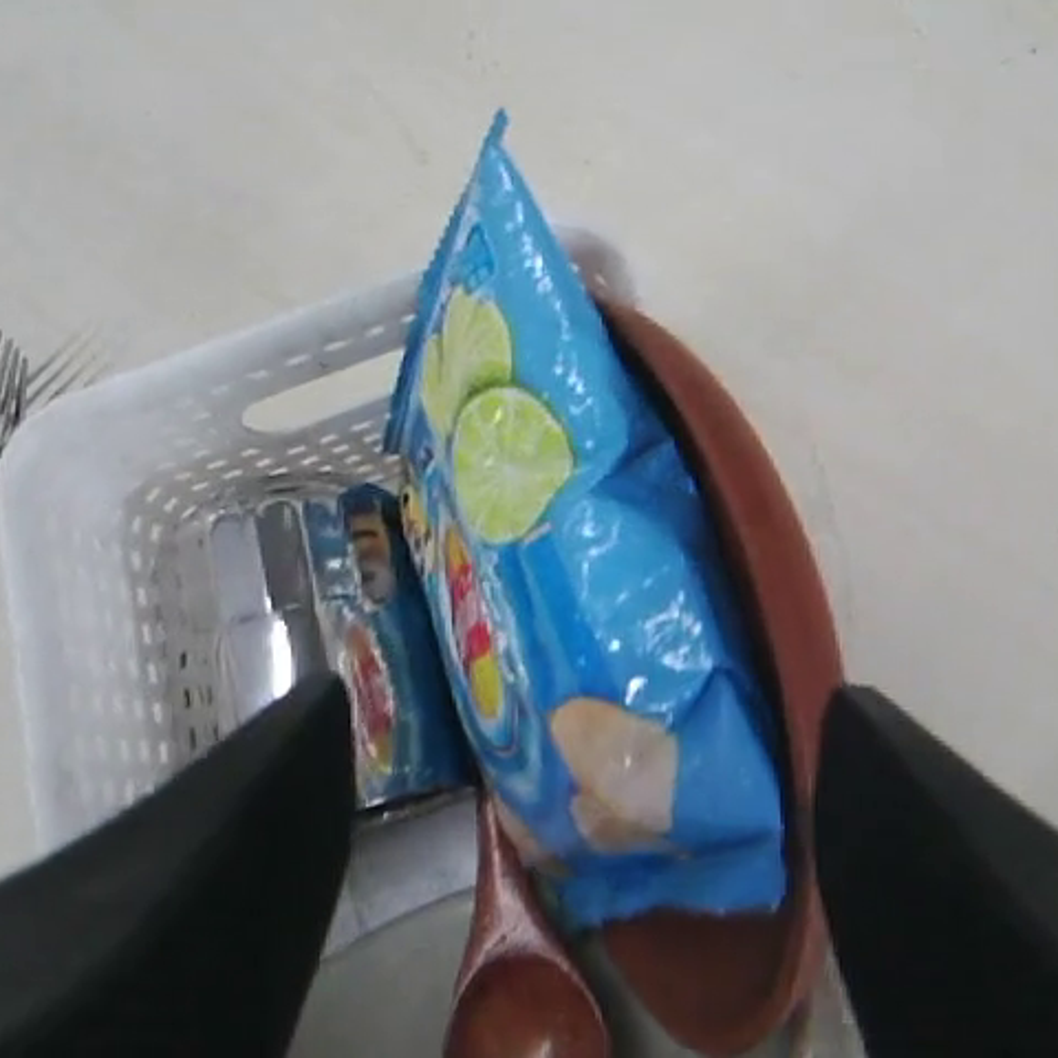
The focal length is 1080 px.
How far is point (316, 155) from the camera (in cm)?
36.1
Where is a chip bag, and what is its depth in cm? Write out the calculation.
Location: (563, 541)
Edges: (456, 207), (674, 903)
Size in the image = √((674 − 456)² + (903 − 207)²) = 729 px
True size ≈ 12.7 cm
Depth = focal length × true size / size in the image = 1080 × 12.7 / 729 = 18.8 cm
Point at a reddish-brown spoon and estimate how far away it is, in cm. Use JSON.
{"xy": [523, 1003], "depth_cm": 24.5}
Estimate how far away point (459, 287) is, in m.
0.19
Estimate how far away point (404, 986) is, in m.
0.28
